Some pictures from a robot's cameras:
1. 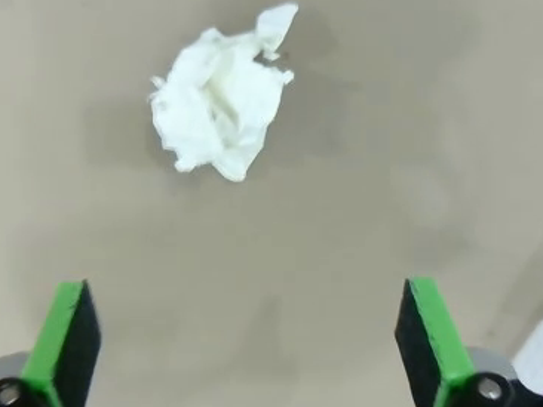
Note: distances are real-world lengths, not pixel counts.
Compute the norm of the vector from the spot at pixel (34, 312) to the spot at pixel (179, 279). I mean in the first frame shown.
92mm
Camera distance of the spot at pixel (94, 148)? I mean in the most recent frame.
238mm
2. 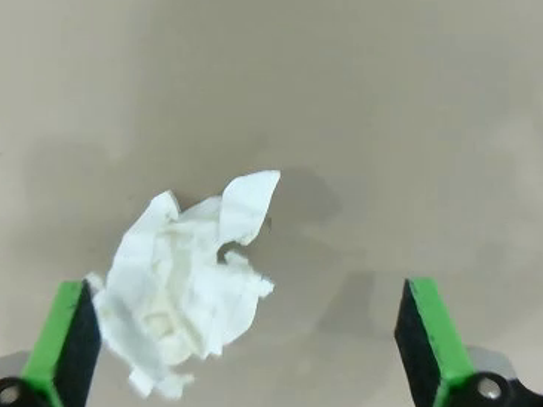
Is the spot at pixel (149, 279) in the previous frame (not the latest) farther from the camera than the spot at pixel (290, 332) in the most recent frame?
Yes
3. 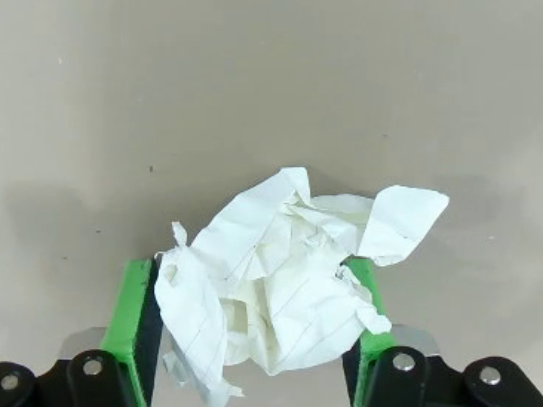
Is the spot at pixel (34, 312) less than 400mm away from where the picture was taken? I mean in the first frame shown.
Yes
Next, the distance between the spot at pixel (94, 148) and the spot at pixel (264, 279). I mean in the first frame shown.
104mm
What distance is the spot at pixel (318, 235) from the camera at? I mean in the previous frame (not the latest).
168mm
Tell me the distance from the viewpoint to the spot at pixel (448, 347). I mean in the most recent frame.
173mm
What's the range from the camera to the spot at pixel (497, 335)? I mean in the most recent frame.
170mm
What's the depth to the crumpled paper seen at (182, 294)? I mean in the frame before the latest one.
158mm
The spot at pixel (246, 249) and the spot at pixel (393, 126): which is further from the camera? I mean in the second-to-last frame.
The spot at pixel (246, 249)
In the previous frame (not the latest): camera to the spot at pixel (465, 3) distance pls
127mm
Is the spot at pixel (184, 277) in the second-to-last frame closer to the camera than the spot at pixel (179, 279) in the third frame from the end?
Yes
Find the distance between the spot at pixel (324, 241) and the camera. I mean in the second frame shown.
169mm
